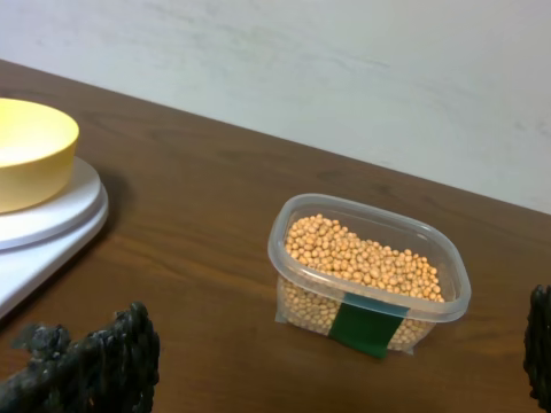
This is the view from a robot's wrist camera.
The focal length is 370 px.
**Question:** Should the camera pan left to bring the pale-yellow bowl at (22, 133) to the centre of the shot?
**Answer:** yes

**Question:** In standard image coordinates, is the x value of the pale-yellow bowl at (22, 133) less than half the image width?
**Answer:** yes

